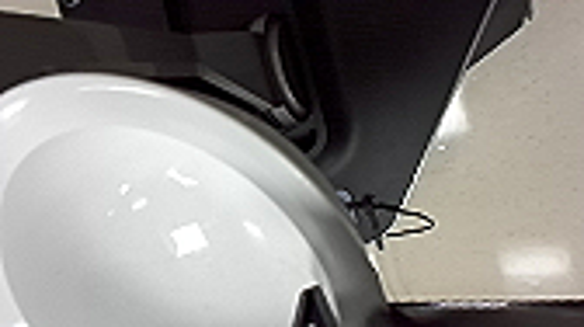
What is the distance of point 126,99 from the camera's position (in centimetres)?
11.3

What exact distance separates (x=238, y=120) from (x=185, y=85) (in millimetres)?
168

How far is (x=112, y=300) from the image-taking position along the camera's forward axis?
16.9 cm

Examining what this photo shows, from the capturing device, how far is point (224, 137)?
0.111m

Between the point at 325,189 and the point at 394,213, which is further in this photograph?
the point at 394,213

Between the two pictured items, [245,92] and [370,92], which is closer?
[245,92]

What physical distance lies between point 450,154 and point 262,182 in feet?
2.038

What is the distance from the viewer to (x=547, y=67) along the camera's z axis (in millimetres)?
541

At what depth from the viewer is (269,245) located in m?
0.137

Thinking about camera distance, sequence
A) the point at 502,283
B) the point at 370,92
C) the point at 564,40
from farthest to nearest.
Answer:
the point at 502,283 → the point at 564,40 → the point at 370,92

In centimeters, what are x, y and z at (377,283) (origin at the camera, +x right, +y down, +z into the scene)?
(3.2, 4.5, 11.8)

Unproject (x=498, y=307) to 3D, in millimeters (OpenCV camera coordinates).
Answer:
(58, 40, 87)

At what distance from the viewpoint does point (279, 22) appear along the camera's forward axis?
0.331 meters

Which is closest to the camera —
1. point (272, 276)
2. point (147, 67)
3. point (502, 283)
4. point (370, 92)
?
point (272, 276)

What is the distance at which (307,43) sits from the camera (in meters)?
0.364

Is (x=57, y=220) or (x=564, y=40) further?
(x=564, y=40)

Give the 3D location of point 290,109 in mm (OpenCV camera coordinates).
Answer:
(-1, -56, 328)

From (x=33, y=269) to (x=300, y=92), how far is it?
0.264m

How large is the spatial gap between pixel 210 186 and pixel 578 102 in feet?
2.220

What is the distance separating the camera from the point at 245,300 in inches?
6.05

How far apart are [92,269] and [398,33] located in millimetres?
340

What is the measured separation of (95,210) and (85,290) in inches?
1.88

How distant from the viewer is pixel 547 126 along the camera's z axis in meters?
0.567
